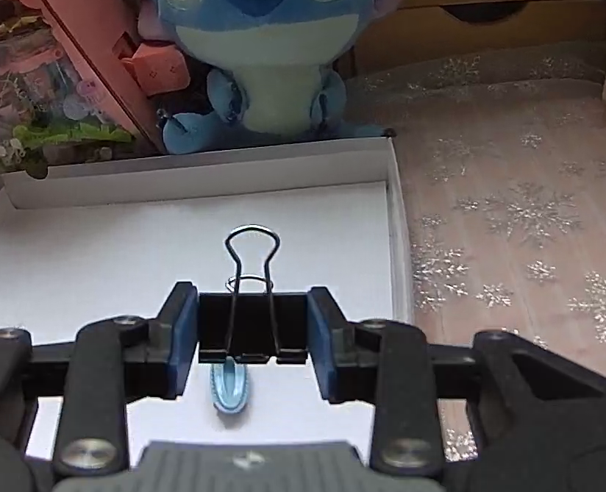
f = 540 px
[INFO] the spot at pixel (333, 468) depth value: 5.9 cm
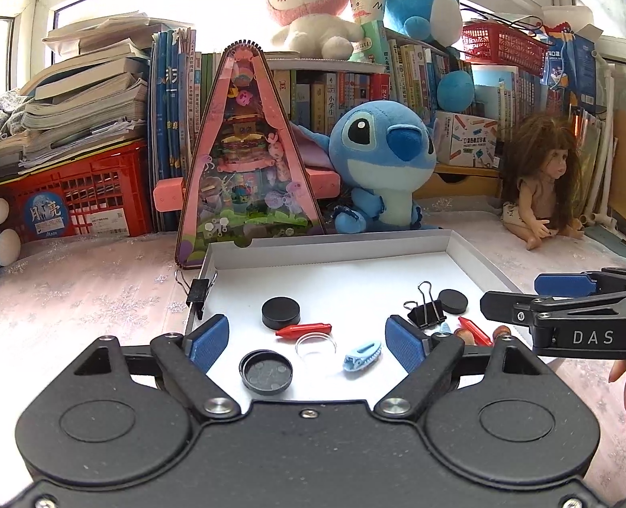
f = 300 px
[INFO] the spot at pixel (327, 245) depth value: 34.0 cm
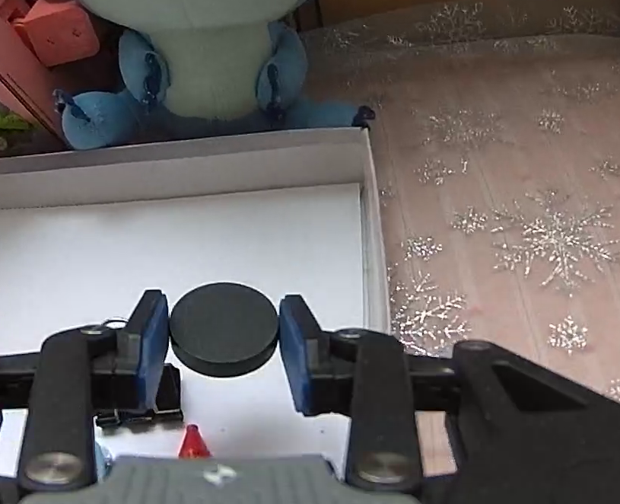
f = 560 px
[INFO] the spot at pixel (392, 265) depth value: 24.2 cm
